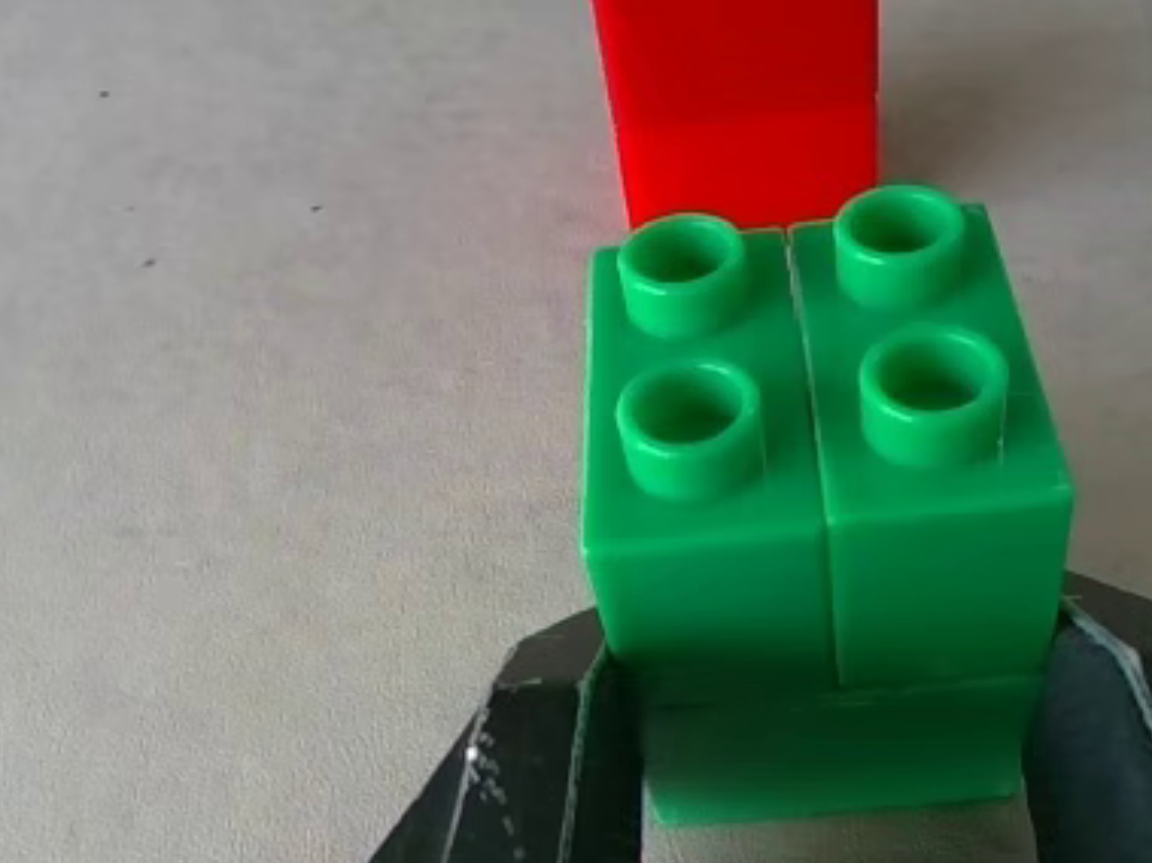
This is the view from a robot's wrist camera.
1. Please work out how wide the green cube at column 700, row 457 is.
0.016 m
